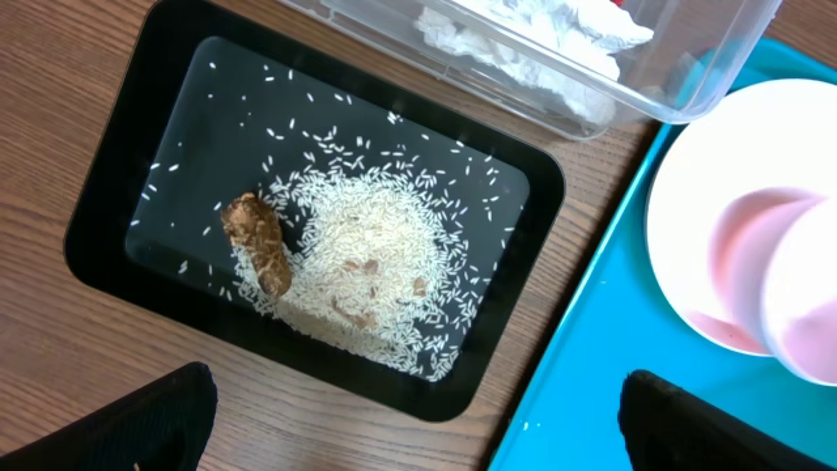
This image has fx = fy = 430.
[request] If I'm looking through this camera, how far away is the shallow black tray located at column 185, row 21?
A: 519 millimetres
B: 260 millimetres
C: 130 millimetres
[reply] B
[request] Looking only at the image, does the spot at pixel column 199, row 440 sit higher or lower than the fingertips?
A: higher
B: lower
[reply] B
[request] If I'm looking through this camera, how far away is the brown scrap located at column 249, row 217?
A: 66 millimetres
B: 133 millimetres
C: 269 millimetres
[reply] C
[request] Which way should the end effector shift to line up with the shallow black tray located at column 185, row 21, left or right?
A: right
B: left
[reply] B
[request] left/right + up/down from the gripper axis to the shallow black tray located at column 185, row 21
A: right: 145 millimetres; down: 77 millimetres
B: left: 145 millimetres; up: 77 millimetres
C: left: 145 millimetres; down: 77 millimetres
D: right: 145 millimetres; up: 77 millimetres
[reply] B
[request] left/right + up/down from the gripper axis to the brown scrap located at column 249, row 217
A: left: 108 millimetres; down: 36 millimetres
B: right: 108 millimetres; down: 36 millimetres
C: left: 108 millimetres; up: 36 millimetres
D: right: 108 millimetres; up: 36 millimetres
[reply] A
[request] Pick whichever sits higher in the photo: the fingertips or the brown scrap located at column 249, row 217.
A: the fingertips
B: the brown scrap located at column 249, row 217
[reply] B
